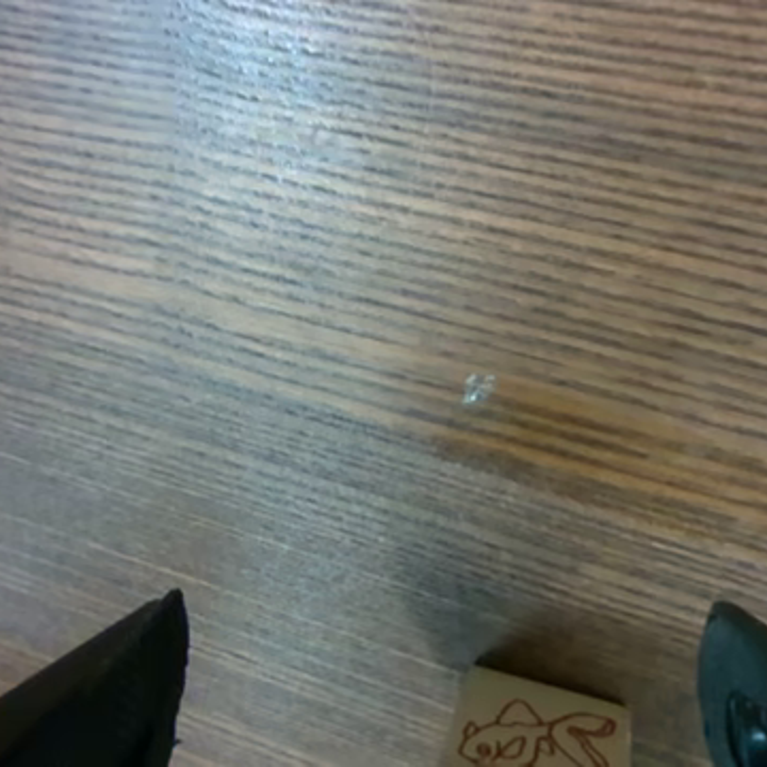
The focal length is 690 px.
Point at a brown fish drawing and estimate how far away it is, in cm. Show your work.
Location: (546, 731)
Edge pixels: (465, 732), (612, 732)
Size in the image = 612 − 465 = 147 px
Actual size ≈ 2.6 cm
Depth = focal length × actual size ÷ size in the image = 690 × 2.6 ÷ 147 = 12.2 cm
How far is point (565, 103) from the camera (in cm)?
10.6
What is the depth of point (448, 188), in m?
0.11
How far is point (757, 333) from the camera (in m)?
0.11
